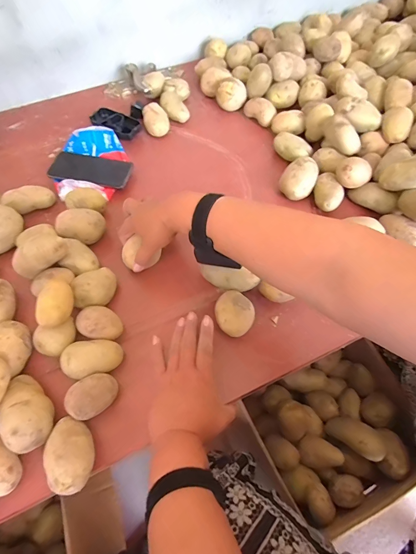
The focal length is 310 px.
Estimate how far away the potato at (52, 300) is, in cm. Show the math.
Edge pixels: (54, 278), (54, 327)
True size ≈ 6.5 cm
Size in pixels = 327 - 278 = 49 px
Distance from the camera = focal length × true size / size in pixels = 310 × 6.5 / 49 = 41.1 cm
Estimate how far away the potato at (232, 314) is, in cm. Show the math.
Edge pixels: (235, 290), (235, 338)
True size ≈ 6.9 cm
Size in pixels = 338 - 290 = 48 px
Distance from the camera = focal length × true size / size in pixels = 310 × 6.9 / 48 = 44.6 cm
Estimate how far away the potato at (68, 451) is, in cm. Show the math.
Edge pixels: (68, 416), (68, 495)
True size ≈ 9.5 cm
Size in pixels = 495 - 416 = 79 px
Distance from the camera = focal length × true size / size in pixels = 310 × 9.5 / 79 = 37.3 cm
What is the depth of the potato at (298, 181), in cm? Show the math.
Edge pixels: (299, 157), (299, 200)
True size ≈ 7.9 cm
Size in pixels = 200 - 157 = 43 px
Distance from the camera = focal length × true size / size in pixels = 310 × 7.9 / 43 = 57.0 cm
